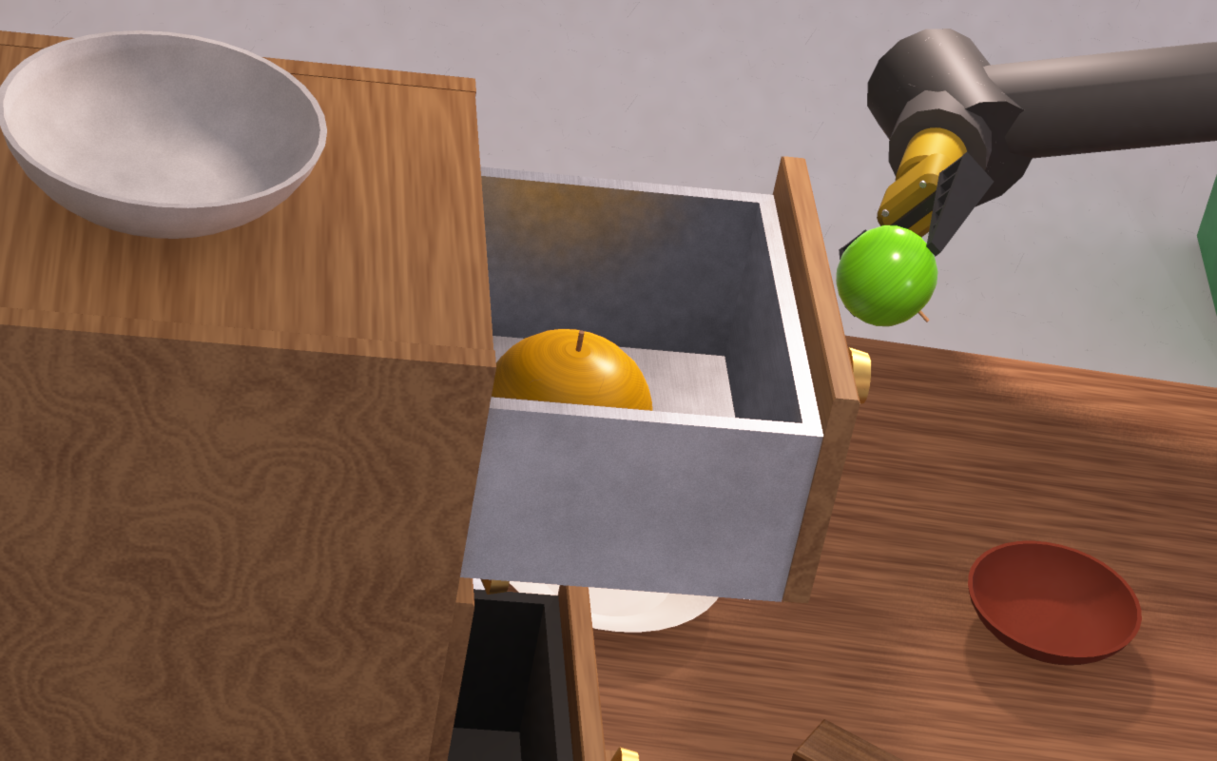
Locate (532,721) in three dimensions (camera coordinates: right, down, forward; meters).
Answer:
(-0.040, 0.182, 1.676)

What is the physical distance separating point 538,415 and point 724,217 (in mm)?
212

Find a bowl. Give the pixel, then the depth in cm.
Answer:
(1053, 602), 212.6 cm

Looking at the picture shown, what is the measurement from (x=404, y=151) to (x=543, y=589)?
65.0cm

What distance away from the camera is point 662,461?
1.38 m

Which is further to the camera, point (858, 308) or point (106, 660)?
point (858, 308)

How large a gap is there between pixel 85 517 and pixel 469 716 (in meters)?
0.41

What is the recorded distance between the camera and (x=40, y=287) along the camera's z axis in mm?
1315

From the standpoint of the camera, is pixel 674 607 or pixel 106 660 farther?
pixel 674 607

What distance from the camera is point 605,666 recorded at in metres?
2.01

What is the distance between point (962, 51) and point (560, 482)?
958 mm

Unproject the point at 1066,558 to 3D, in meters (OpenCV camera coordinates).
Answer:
(0.312, 0.121, 2.137)

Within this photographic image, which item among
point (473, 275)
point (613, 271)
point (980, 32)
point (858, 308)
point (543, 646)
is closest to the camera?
point (473, 275)

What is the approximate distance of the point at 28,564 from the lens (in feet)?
4.48

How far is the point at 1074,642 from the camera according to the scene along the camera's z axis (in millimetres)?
2096

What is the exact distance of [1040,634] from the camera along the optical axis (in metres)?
2.10

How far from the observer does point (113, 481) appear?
4.403 ft

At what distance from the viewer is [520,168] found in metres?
3.72
